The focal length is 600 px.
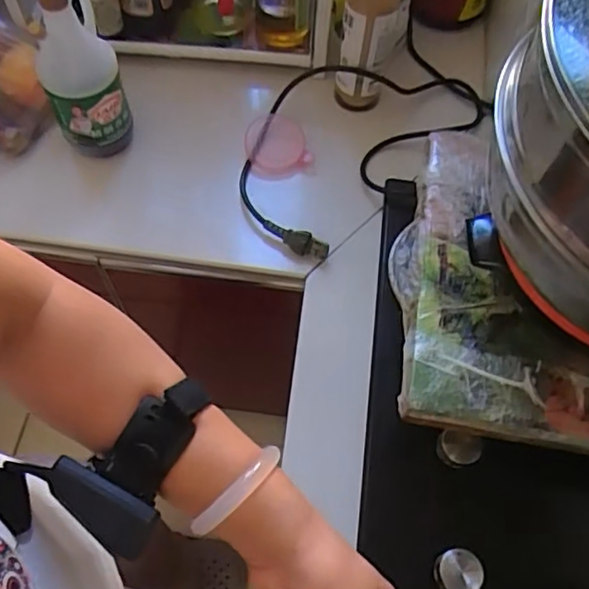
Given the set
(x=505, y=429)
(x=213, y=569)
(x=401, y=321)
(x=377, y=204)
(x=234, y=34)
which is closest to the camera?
(x=505, y=429)

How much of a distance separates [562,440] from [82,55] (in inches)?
24.11

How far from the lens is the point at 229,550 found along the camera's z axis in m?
1.181

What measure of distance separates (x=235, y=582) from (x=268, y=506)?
3.087 feet

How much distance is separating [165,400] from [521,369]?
333 mm

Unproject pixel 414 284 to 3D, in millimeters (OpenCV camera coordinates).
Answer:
(115, -9, 575)

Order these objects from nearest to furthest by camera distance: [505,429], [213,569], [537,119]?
[537,119], [505,429], [213,569]

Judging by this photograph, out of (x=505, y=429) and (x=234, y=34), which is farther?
(x=234, y=34)

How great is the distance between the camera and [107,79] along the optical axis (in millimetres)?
671

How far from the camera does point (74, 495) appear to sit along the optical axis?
0.353 m

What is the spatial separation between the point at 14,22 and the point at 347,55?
444 mm

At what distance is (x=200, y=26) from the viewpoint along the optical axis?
33.98 inches

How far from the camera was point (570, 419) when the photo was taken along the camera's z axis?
1.692ft

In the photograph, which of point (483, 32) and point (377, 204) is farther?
point (483, 32)

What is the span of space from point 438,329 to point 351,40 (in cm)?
38.0

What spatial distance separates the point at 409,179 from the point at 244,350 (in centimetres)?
68.6

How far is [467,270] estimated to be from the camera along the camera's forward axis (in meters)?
0.574

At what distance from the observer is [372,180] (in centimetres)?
72.4

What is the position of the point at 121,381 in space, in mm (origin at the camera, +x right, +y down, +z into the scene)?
(-102, 51, 351)

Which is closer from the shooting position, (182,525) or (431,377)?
(431,377)

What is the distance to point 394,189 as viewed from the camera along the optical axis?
2.420 ft

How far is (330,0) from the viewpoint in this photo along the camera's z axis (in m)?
0.768

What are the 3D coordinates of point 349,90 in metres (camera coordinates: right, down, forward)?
(0.072, -0.266, 0.781)
